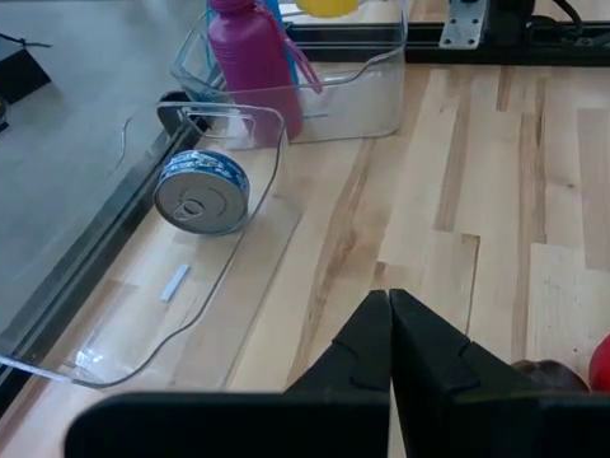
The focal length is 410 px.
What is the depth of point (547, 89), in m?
0.49
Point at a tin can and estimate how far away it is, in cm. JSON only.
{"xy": [202, 186], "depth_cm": 37.4}
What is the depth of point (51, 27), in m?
3.05
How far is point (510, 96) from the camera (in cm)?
49.1
